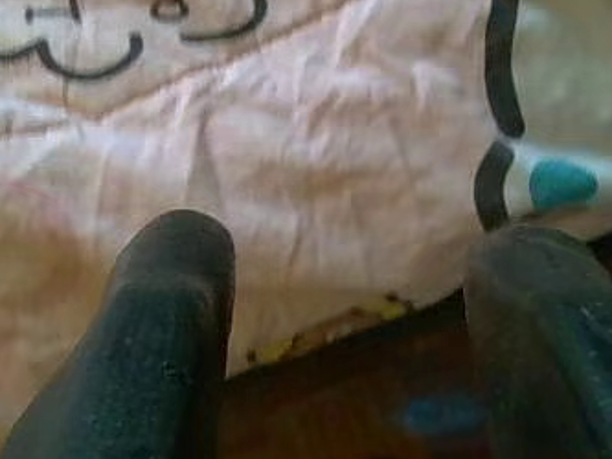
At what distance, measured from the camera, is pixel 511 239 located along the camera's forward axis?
97mm

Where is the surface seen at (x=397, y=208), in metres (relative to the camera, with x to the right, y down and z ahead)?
(0.038, -0.009, 0.308)

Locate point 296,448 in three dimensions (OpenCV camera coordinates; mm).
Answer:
(-10, 209, 709)

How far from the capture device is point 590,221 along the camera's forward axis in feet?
1.05

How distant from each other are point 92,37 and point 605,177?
22.1cm

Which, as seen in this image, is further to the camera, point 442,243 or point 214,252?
point 442,243

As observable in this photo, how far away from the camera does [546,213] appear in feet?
1.03

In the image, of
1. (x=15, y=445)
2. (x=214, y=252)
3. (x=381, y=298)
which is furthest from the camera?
(x=381, y=298)

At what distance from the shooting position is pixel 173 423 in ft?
0.20

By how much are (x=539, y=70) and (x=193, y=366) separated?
26.7 cm

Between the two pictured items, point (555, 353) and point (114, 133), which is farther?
point (114, 133)

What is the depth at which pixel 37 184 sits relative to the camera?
0.954ft

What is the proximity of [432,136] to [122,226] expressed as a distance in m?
0.13

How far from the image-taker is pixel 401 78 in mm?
297

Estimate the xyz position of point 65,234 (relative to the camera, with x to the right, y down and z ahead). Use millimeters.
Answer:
(-96, 2, 292)

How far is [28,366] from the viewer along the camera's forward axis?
1.003ft

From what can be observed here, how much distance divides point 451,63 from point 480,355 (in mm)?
219

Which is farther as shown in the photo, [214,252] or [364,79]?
[364,79]

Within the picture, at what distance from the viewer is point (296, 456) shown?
708 millimetres

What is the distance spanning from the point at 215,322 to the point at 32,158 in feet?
0.78

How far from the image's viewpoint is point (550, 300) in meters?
0.08

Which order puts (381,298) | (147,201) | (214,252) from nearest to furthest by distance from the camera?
(214,252)
(147,201)
(381,298)

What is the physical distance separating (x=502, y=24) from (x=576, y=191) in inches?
3.01
